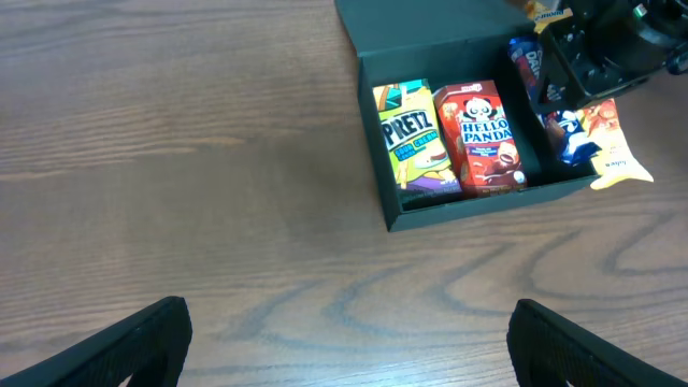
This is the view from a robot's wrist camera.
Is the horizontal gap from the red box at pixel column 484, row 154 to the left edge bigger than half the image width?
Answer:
yes
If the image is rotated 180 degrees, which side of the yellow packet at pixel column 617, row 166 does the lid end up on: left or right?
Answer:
right
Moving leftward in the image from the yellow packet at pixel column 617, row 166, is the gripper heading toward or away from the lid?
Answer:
toward
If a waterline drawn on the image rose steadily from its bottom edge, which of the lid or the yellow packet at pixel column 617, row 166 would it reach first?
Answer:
the yellow packet
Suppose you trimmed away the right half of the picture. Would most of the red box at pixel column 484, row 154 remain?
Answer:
no
